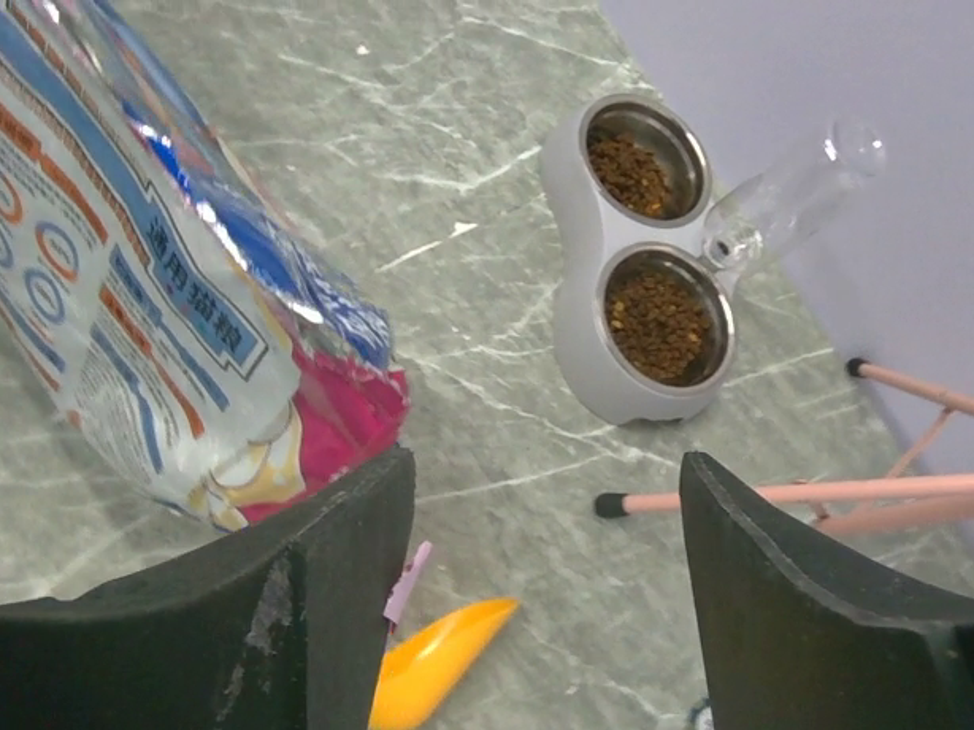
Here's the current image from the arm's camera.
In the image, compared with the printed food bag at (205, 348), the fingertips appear lower.
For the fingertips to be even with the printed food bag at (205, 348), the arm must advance 3 in.
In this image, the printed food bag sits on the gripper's left.
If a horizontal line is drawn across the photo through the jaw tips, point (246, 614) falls below it.
